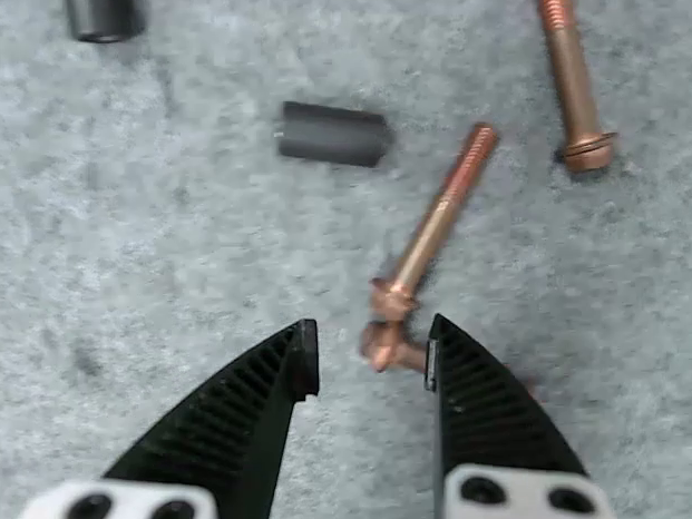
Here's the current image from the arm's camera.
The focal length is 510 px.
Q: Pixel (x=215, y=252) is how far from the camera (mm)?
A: 178 millimeters
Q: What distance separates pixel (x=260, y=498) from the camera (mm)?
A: 93 millimeters
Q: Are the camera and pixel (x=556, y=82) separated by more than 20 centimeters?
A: nope
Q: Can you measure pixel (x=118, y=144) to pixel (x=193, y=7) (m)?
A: 0.050 meters
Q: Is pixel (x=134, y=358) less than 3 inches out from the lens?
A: nope
